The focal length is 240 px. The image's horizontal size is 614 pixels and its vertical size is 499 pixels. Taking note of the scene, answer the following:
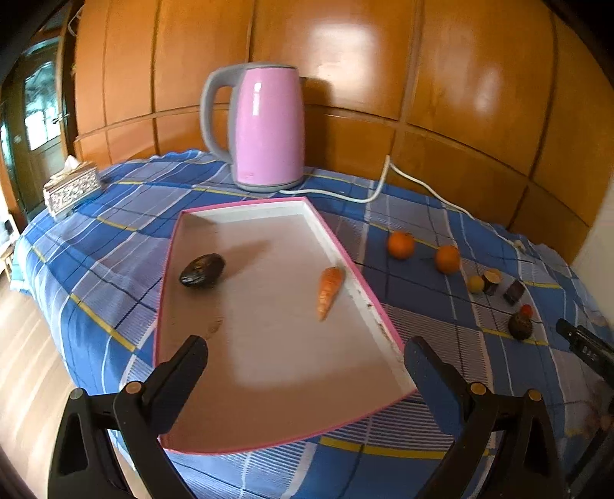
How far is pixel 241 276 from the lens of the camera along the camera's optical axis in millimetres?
249

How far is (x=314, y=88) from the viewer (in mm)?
432

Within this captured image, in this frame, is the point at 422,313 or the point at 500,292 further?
the point at 500,292

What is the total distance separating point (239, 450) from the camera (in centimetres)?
10.2

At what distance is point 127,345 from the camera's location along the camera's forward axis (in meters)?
0.17

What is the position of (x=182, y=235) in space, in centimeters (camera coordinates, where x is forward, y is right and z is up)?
(28.0, -16.2, 4.2)

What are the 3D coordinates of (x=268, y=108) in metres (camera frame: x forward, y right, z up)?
(0.320, -0.059, 0.261)

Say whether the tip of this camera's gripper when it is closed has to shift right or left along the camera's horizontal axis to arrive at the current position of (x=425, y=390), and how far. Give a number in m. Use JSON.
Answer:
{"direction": "right", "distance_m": 0.049}

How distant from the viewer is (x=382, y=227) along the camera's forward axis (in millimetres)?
363

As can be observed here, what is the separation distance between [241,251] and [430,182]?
1.557 feet

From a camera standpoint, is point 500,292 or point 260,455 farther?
point 500,292

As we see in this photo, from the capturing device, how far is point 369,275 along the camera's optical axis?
0.898ft

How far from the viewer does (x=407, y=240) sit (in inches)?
11.51

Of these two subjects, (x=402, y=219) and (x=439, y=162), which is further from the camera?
(x=439, y=162)

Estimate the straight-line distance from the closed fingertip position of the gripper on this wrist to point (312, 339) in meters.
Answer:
0.07

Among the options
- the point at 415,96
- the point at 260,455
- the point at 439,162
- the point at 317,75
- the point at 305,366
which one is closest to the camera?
the point at 260,455

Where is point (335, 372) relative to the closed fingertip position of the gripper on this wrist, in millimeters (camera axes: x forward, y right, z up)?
(47, 25, -51)

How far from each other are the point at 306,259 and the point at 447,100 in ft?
1.58

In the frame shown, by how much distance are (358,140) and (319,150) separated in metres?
0.10

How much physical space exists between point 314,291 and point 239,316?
79mm

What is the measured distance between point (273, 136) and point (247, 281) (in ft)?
0.85

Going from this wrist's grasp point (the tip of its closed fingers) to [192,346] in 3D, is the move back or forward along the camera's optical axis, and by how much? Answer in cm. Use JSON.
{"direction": "back", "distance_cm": 4.3}

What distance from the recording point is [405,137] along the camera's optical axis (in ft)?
1.47

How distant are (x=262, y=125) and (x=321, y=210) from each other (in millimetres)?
178

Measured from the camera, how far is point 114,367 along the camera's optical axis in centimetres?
15.3

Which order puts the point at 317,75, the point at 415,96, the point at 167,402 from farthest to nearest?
1. the point at 317,75
2. the point at 415,96
3. the point at 167,402

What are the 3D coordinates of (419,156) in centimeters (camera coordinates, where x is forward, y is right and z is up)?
(46.4, 26.9, 26.0)
